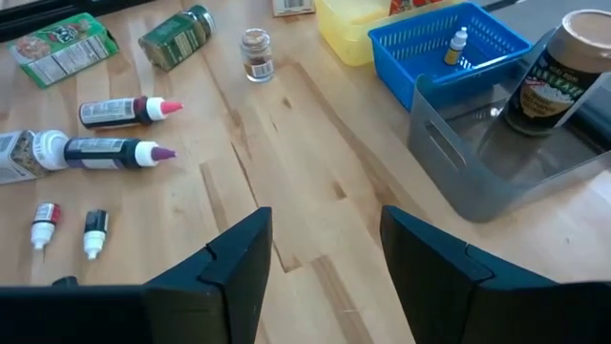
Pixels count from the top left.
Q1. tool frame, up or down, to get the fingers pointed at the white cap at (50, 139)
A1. Down.

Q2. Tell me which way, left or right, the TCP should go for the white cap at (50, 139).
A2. Left.

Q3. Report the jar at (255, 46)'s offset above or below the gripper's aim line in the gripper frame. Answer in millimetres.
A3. Up by 64mm.

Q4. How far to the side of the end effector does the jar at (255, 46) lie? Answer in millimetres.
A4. Left by 71mm.

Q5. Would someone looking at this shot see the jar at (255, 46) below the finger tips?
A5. No.

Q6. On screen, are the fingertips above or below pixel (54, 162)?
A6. Below.

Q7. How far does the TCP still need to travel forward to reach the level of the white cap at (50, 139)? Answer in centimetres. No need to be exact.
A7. 23cm.

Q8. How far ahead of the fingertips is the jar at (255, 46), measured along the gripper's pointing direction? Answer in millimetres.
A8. 319mm.

